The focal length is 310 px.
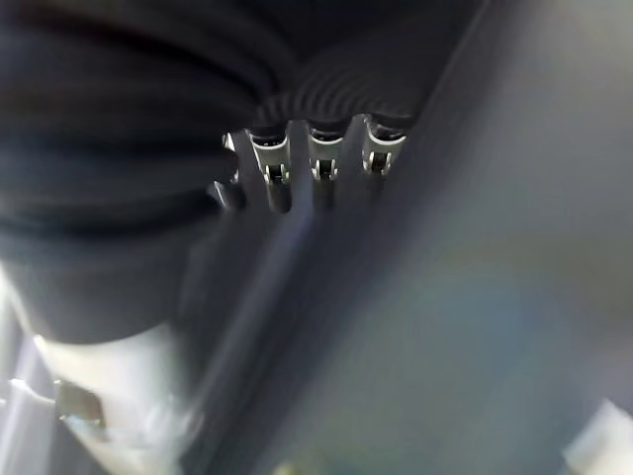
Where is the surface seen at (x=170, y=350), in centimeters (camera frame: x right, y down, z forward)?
(-3.0, 2.2, 7.2)

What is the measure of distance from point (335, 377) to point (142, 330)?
0.562ft

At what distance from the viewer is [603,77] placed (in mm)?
193

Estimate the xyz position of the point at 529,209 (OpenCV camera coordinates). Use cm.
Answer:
(14.7, -2.8, 20.3)

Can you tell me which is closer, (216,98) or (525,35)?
(216,98)

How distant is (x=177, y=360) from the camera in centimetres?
7.4

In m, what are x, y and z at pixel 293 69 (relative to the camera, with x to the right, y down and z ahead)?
(-0.001, -0.029, 0.050)

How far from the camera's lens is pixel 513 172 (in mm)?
202

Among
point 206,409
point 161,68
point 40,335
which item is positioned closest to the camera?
point 161,68

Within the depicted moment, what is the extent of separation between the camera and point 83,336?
2.50 inches

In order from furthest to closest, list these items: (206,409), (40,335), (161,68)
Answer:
(206,409) → (40,335) → (161,68)

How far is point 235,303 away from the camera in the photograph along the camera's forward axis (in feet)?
0.649

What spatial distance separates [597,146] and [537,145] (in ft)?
0.121

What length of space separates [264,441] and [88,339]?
0.190 meters

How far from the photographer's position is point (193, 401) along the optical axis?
0.270 feet

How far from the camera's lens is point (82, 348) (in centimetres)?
6.5

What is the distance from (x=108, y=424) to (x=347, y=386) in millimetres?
165

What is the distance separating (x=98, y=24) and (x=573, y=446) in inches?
12.12

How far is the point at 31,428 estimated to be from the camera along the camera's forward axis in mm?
205

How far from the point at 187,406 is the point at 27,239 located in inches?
2.18

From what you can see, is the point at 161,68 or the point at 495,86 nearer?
the point at 161,68

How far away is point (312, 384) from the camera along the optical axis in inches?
7.81

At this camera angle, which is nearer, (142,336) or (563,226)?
(142,336)
